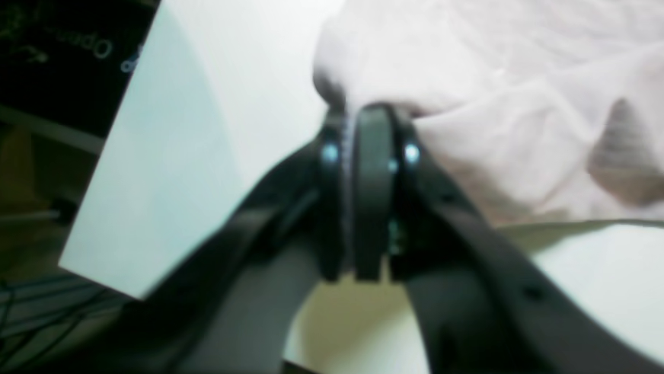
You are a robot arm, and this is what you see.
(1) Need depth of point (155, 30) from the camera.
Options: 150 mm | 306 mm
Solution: 306 mm
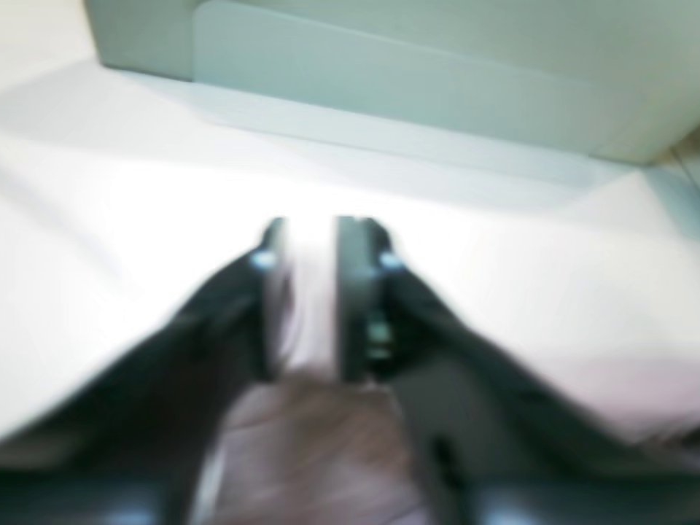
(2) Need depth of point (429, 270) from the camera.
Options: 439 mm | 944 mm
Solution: 439 mm
